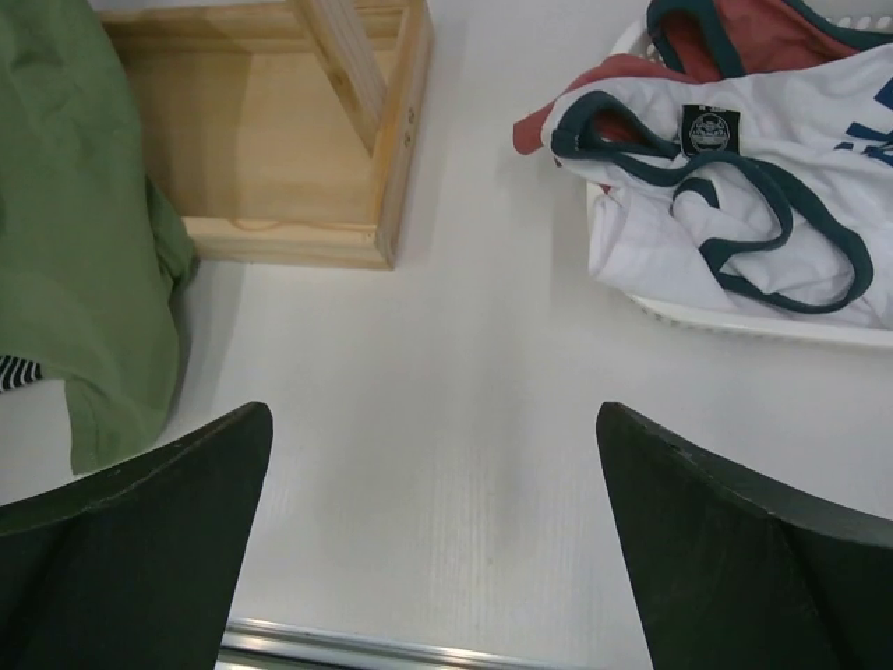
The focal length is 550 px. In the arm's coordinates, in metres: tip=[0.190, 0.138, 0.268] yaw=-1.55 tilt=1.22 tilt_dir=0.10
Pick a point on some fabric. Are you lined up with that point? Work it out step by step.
Fabric: pixel (783, 224)
Going straight down, the gripper lands at: (513, 485)
Error right in the picture ~ 0.177 m
Error up in the picture ~ 0.144 m
Picture right, in the arm's axes = (cos(yaw), sin(yaw)) = (cos(-1.55), sin(-1.55)) = (0.021, -1.000)
Picture up, in the arm's axes = (-sin(yaw), cos(yaw)) = (1.000, 0.021)
Move = error right * picture right + error up * picture up = 0.177 * (0.021, -1.000) + 0.144 * (1.000, 0.021) = (0.148, -0.174) m
Goal = tip + move = (0.190, 0.138) + (0.148, -0.174) = (0.338, -0.036) m
Distance to move = sqrt(0.148**2 + (-0.174)**2) = 0.228 m
Lined up (within 0.02 m)? 0.228 >= 0.02, so no
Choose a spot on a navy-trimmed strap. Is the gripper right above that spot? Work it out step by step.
Navy-trimmed strap: pixel (786, 194)
Going straight down, the gripper lands at: (513, 485)
Error right in the picture ~ 0.184 m
Error up in the picture ~ 0.167 m
Picture right, in the arm's axes = (cos(yaw), sin(yaw)) = (cos(-1.55), sin(-1.55)) = (0.021, -1.000)
Picture up, in the arm's axes = (-sin(yaw), cos(yaw)) = (1.000, 0.021)
Move = error right * picture right + error up * picture up = 0.184 * (0.021, -1.000) + 0.167 * (1.000, 0.021) = (0.171, -0.180) m
Goal = tip + move = (0.190, 0.138) + (0.171, -0.180) = (0.361, -0.042) m
Distance to move = sqrt(0.171**2 + (-0.180)**2) = 0.248 m
Lined up (within 0.02 m)? 0.248 >= 0.02, so no
